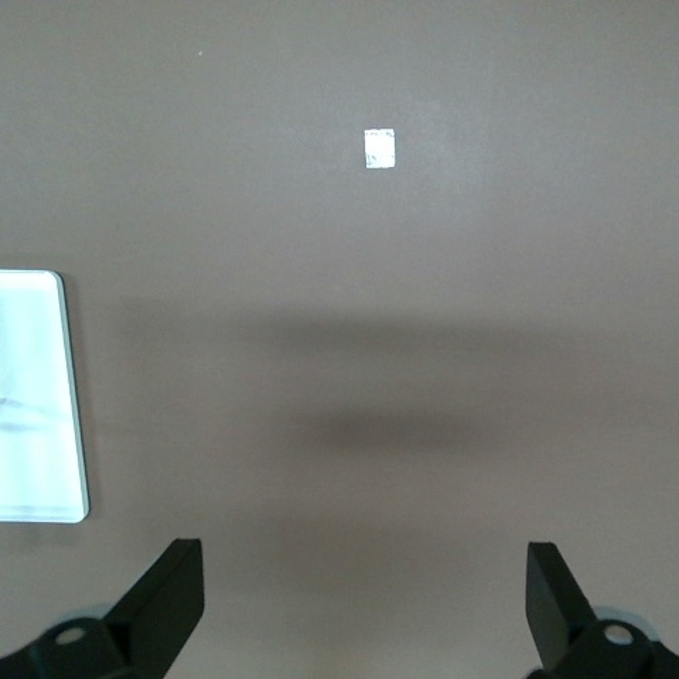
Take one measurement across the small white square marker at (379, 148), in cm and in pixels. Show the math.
Real size ≈ 3.0 cm
Endpoints: (379, 129), (379, 167)
Size in the image = 167 - 129 = 38 px
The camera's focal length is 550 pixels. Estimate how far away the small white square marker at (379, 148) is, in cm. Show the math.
Distance from the camera = focal length * real size / size in the image = 550 * 3.0 / 38 = 43.4 cm
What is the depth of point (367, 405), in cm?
50.1
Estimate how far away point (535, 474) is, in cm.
51.4
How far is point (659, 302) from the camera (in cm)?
47.7
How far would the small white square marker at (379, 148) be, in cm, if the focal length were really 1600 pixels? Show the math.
Distance from the camera = focal length * real size / size in the image = 1600 * 3.0 / 38 = 126.3 cm
